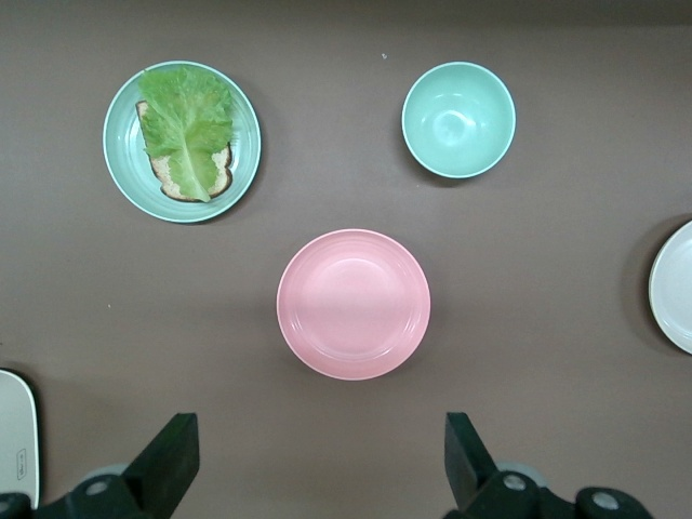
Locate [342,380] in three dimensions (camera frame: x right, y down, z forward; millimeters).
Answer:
(-10, 159, 575)

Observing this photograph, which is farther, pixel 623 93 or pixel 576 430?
pixel 576 430

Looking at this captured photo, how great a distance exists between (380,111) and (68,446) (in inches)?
24.78

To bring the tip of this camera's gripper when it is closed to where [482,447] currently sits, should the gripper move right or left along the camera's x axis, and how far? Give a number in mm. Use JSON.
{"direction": "right", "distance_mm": 50}

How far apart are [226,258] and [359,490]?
372 mm

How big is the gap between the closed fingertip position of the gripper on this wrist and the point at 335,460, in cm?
46.9

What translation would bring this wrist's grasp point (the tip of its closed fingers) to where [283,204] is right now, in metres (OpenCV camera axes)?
(-0.077, -0.141, 0.392)

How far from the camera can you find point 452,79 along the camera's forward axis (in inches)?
20.15

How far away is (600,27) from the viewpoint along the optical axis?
1.759 ft

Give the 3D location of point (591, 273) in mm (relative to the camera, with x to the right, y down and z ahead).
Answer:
(327, 12, 562)

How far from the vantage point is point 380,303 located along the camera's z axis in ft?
1.853

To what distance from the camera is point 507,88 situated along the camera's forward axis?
0.543 metres

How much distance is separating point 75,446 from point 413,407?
47.7 cm

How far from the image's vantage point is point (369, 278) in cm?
56.3

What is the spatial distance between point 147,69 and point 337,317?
0.392 metres

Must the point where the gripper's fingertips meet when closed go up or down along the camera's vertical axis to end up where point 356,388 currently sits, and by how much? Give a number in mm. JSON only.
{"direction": "down", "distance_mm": 109}

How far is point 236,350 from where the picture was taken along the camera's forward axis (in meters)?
0.572

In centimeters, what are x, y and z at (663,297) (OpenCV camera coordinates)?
(41.5, 4.5, 54.9)

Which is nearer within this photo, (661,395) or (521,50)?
(521,50)

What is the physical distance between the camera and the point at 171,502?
129 millimetres

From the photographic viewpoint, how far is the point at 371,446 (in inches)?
22.90

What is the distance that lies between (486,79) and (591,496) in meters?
0.504

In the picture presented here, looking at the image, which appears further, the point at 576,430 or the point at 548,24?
the point at 576,430

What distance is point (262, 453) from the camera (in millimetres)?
583

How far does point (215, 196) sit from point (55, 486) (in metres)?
0.471
